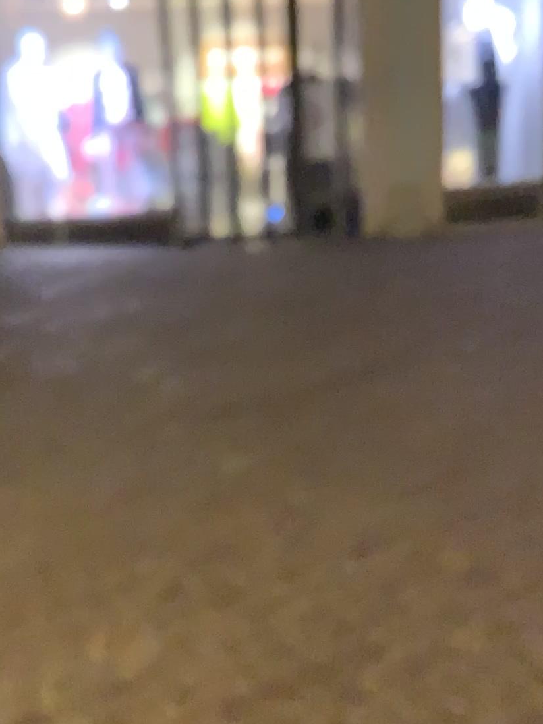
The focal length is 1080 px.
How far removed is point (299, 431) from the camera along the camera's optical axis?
395 cm

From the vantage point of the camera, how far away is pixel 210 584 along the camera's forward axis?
2.82 m

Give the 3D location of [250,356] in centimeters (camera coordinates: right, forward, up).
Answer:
(-10, 487, 2)

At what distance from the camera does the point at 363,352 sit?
195 inches

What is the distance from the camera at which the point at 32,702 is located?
2.28 m

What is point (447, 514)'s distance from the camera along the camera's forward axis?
10.7 ft

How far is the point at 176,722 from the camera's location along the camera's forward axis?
2.22 meters

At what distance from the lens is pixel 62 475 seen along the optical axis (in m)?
3.53

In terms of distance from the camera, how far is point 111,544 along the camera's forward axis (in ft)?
9.97

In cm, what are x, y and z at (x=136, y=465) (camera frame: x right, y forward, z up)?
(-45, 361, -35)

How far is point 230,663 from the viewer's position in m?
2.45

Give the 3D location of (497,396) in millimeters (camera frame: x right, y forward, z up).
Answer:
(891, 4344, -138)
